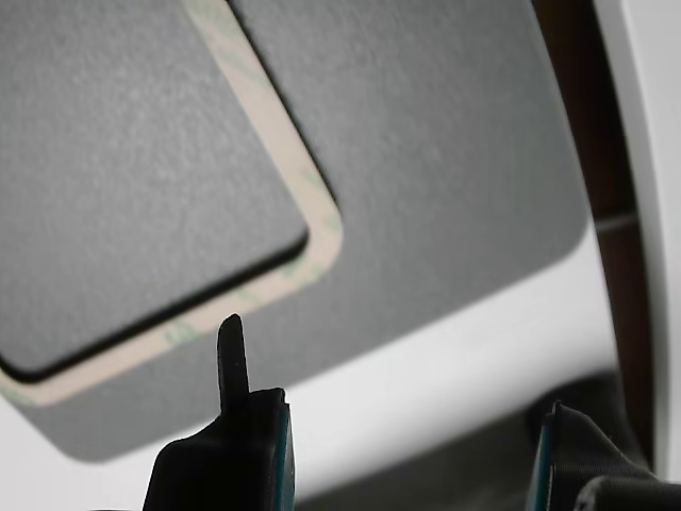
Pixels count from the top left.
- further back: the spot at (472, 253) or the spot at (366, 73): the spot at (472, 253)
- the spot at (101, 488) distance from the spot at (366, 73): 0.24 meters
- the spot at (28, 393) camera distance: 0.28 meters
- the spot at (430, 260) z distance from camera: 0.27 meters
